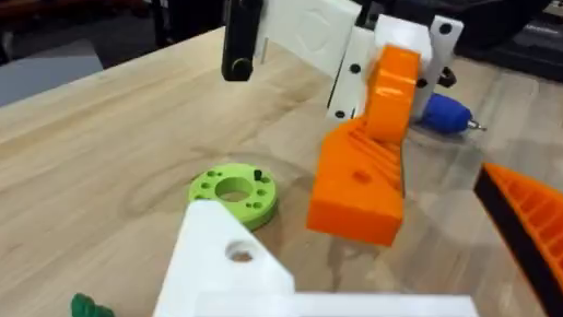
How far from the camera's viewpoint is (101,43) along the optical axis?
2566 millimetres

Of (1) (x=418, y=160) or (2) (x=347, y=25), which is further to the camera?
(1) (x=418, y=160)

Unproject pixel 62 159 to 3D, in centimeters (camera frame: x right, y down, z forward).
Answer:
(-24.2, 0.1, 44.9)

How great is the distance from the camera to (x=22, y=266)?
336mm

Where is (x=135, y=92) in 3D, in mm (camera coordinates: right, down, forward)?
(-209, -95, 574)

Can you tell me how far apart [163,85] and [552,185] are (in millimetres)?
522

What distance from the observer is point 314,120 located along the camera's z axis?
0.533 meters

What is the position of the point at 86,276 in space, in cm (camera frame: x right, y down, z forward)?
(-15.8, 9.6, 33.0)

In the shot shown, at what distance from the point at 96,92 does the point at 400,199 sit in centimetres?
51.9

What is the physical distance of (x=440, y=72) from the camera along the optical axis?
0.847ft

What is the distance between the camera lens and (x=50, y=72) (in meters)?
1.099

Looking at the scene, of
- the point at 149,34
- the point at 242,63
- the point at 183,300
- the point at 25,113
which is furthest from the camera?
the point at 149,34

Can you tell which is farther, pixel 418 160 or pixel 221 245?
pixel 418 160

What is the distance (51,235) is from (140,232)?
0.077 metres

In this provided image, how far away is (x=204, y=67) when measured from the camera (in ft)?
2.126

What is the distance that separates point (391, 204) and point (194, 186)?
0.248 meters

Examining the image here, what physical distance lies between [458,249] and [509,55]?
473 mm

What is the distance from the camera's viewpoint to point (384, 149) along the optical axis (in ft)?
0.638

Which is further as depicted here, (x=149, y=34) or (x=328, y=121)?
(x=149, y=34)

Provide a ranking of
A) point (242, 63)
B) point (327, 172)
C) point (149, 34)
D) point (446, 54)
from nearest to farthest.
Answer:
point (327, 172), point (446, 54), point (242, 63), point (149, 34)

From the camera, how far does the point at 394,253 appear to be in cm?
35.9

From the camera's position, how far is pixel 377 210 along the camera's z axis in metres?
0.164

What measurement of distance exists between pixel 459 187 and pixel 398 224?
309 mm
